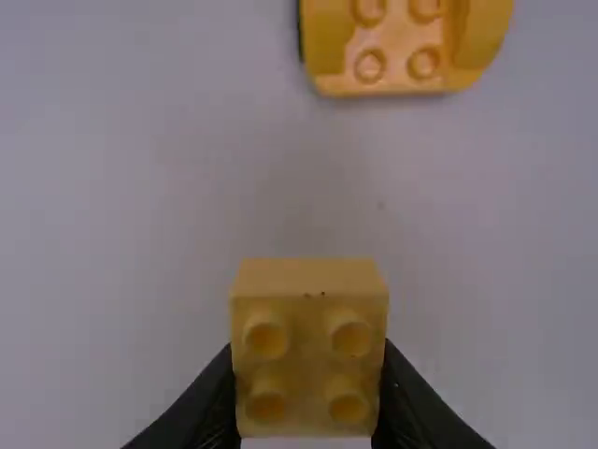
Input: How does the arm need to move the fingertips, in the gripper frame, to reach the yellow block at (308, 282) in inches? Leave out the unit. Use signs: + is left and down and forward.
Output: (0.0, -1.1, -0.1)
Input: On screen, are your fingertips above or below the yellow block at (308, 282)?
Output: below
